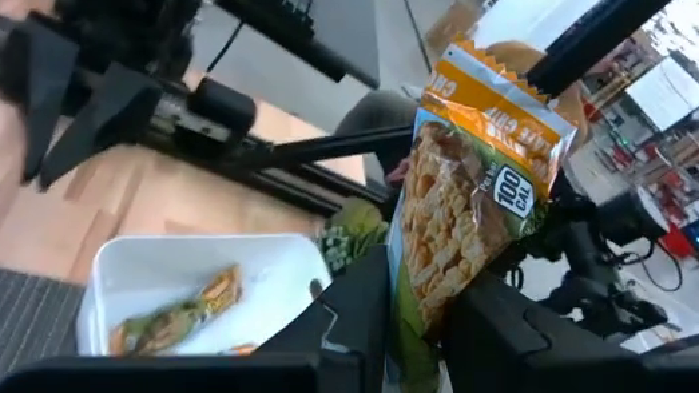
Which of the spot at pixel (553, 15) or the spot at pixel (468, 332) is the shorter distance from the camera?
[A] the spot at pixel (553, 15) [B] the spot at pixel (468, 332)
[B]

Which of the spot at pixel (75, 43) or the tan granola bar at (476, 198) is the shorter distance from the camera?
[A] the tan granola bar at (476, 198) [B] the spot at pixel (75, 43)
[A]

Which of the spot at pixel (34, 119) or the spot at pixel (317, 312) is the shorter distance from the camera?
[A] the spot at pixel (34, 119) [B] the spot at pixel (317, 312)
[B]

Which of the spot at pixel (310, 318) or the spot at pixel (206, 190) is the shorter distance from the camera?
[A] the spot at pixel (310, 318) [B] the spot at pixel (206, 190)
[A]

